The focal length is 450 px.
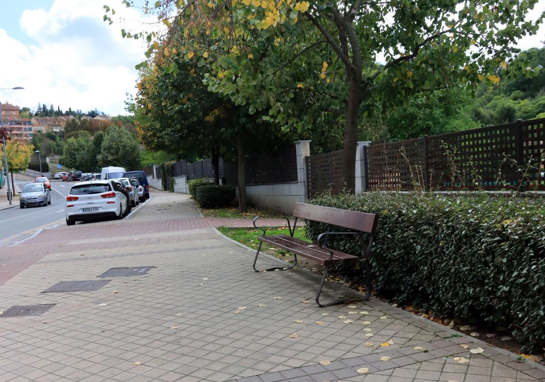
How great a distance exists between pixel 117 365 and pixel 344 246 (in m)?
3.47

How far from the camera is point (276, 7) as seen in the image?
580 cm

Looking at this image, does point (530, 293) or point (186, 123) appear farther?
point (186, 123)

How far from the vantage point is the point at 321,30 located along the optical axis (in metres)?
7.34

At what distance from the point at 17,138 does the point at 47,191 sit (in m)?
44.4

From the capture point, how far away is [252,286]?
623cm

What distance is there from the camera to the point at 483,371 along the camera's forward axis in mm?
3270

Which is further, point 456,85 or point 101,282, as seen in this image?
point 456,85

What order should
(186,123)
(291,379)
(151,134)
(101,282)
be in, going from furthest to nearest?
(151,134), (186,123), (101,282), (291,379)

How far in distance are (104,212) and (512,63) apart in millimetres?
14404

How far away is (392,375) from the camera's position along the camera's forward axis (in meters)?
3.32

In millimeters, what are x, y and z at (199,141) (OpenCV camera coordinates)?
(-3019, -2047, 18328)

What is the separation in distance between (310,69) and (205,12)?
251 cm

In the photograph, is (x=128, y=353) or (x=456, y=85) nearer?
(x=128, y=353)

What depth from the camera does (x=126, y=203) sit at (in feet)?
65.3

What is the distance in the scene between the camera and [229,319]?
16.0 feet

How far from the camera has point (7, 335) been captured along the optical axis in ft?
15.4

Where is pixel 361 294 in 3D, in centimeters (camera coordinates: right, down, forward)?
(111, 129, 557)

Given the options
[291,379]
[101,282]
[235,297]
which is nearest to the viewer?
[291,379]

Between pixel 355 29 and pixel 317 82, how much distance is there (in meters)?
1.52

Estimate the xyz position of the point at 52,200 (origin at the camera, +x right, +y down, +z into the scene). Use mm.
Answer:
(-19637, 875, 39906)

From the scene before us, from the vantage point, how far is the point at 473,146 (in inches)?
321

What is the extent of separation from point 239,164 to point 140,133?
10.2 metres
